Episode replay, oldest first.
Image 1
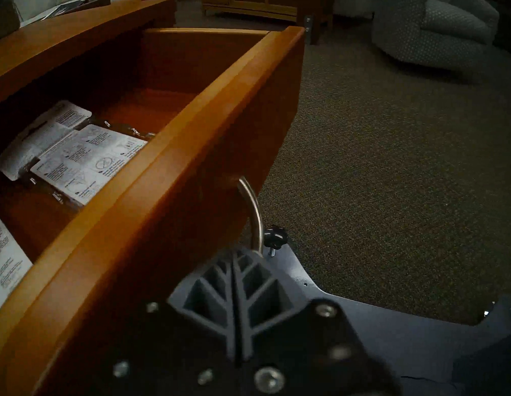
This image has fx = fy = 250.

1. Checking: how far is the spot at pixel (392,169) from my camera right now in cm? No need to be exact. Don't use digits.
Ninety-six centimetres
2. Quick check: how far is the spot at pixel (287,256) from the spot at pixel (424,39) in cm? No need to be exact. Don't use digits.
One hundred sixty-nine centimetres
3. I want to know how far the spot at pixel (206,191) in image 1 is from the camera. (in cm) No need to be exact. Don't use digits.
Eleven centimetres
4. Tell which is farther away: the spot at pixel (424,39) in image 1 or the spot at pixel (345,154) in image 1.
The spot at pixel (424,39) in image 1
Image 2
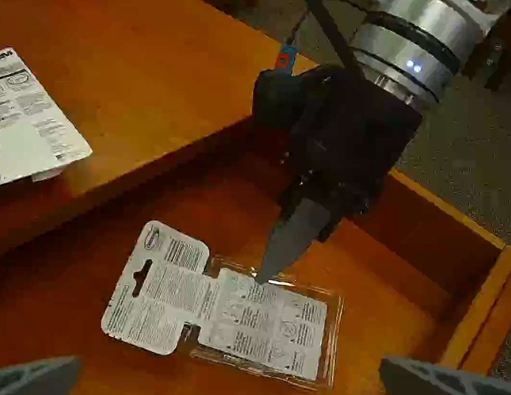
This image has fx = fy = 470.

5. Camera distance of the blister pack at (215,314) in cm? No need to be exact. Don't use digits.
Thirty-five centimetres
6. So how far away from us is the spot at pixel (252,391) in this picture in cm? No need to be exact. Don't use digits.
Thirty-four centimetres
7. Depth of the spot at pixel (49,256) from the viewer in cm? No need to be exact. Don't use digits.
Thirty-eight centimetres
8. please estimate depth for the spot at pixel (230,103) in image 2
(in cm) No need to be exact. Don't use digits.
Forty-three centimetres
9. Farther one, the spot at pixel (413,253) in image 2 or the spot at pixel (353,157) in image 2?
The spot at pixel (413,253) in image 2
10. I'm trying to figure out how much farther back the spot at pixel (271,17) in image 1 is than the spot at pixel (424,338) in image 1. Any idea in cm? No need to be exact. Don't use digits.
Two hundred seven centimetres
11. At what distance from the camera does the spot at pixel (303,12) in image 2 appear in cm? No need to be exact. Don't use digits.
Two hundred forty-three centimetres
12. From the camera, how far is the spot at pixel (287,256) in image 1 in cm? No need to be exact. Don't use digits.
Sixty-one centimetres
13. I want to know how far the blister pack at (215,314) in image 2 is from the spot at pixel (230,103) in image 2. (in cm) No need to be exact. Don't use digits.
Twenty centimetres
